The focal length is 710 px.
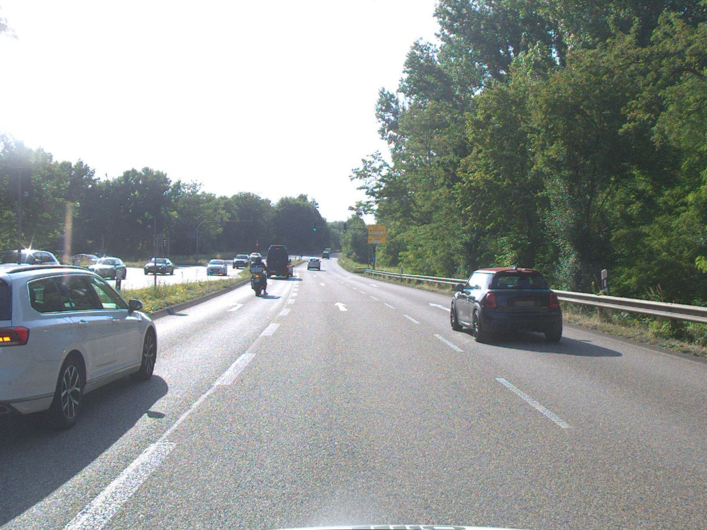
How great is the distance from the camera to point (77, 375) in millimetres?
6865

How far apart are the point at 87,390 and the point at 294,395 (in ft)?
7.46

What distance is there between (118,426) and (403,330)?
10155 millimetres

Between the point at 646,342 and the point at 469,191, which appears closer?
the point at 646,342

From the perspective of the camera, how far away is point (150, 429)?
6685mm

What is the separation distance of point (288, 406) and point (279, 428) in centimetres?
97

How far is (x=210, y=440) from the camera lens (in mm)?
6146

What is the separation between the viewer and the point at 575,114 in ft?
80.7

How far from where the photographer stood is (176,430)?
656cm

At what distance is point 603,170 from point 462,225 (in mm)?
21232

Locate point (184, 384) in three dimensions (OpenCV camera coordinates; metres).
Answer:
(-2.16, 1.46, 9.24)

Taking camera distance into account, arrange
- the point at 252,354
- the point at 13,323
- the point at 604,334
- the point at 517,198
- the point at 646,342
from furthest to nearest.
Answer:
the point at 517,198
the point at 604,334
the point at 646,342
the point at 252,354
the point at 13,323

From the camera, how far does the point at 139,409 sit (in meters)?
7.65

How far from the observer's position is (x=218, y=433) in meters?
6.51

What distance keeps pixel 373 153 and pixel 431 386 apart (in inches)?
2370

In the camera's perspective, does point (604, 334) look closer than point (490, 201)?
Yes

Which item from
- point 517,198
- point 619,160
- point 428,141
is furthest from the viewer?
point 428,141

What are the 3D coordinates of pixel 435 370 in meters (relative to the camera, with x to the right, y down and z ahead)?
(1.19, 1.46, 10.39)

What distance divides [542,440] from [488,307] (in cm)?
741

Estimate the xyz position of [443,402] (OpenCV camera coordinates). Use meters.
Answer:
(1.01, 1.48, 8.03)

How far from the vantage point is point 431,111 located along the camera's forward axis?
64.8 m

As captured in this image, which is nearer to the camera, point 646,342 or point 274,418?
point 274,418

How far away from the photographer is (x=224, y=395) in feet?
27.5
